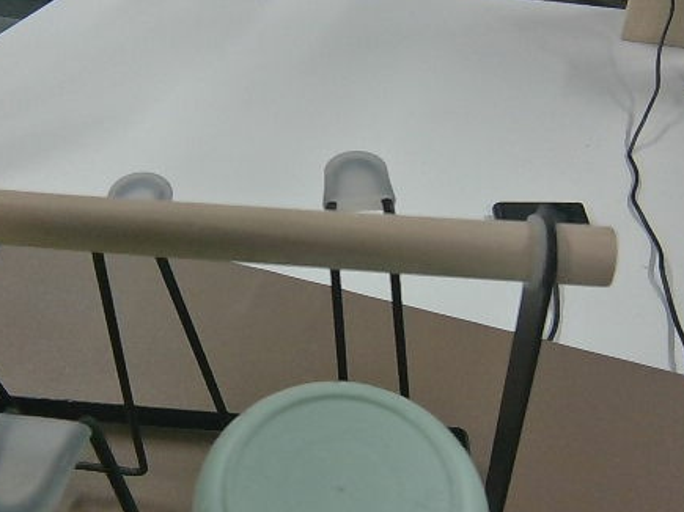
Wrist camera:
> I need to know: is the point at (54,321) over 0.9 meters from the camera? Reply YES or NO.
NO
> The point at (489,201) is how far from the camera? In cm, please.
63.9 centimeters
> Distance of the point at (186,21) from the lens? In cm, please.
93.5 centimeters
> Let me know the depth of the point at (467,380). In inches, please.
14.0 inches
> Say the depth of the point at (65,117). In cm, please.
75.4 centimeters
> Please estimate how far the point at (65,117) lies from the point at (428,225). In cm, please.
67.8 centimeters
